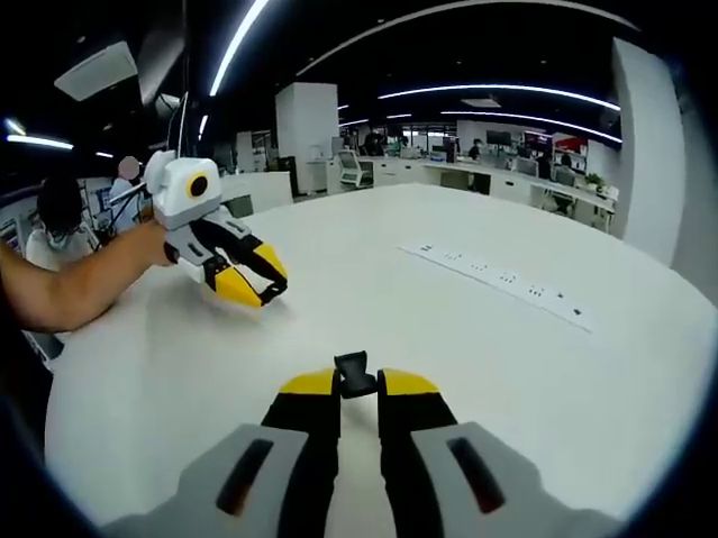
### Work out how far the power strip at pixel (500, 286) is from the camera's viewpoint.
240 mm

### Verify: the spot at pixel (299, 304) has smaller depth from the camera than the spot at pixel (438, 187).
Yes

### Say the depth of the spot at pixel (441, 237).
379 mm

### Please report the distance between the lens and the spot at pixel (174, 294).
257 mm

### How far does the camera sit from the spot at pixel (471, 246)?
340 mm

